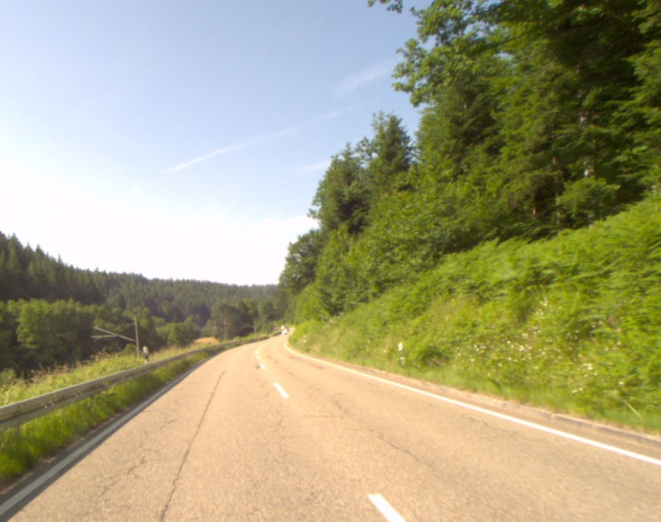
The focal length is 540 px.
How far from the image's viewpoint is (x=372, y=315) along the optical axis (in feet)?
94.1

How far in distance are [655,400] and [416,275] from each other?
59.0ft

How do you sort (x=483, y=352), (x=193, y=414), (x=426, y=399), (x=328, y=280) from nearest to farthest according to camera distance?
1. (x=193, y=414)
2. (x=426, y=399)
3. (x=483, y=352)
4. (x=328, y=280)

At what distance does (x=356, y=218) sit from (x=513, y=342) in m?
44.9

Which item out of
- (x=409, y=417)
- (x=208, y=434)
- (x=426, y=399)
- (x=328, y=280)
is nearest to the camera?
(x=208, y=434)

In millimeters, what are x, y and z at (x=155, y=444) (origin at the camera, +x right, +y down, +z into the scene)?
(-2756, 2841, 7862)

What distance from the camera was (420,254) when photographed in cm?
2728

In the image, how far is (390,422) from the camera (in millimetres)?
9736

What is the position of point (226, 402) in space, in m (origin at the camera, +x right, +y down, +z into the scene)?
(-2.52, 3.35, 12.41)

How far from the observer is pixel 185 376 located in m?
21.7

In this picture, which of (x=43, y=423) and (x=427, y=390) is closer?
(x=43, y=423)

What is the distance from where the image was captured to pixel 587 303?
12083 mm

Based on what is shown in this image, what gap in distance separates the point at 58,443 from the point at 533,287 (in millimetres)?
11701

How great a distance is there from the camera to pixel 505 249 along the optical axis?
780 inches

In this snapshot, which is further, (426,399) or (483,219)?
(483,219)

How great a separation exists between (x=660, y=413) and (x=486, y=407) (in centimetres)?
377

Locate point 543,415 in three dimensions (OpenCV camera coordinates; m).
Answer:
(3.51, 2.69, 9.93)

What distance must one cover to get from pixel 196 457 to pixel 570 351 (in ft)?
26.2

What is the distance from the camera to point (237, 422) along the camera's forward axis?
9.72 meters

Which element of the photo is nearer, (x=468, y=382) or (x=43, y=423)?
(x=43, y=423)

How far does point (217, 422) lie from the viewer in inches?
381

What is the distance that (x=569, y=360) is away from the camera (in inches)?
453

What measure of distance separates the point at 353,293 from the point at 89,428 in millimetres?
36919
